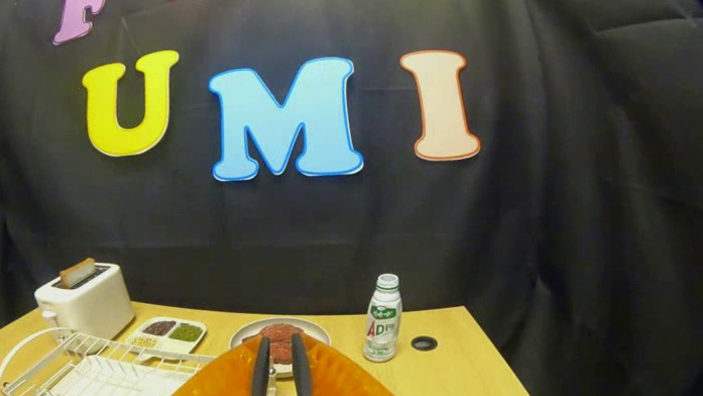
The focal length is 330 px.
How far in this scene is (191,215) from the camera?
2.403 ft

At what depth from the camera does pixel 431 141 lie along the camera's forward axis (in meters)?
0.74

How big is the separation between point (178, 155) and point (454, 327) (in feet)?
2.63

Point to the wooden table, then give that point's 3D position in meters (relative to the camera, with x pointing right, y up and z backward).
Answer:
[485,395], at (0.249, -0.367, -0.426)

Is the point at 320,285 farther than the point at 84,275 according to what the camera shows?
Yes

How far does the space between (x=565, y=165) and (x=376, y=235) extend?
528 mm

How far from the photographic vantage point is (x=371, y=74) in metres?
0.71

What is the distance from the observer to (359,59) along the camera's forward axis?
708 mm

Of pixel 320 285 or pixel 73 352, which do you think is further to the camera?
pixel 320 285

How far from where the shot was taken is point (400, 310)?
1.761 ft

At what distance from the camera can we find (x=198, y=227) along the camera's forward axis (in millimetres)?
737

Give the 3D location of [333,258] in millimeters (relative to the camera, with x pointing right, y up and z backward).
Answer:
(-40, -160, -762)

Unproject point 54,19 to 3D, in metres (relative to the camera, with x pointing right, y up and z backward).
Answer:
(-0.924, 0.717, -0.590)

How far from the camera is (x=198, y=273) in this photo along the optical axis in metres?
0.75

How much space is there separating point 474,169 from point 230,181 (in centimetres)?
57.7

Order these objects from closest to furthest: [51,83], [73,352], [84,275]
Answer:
[73,352] < [84,275] < [51,83]

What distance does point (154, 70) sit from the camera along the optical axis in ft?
2.22

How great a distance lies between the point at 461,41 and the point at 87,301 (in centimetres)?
108.3
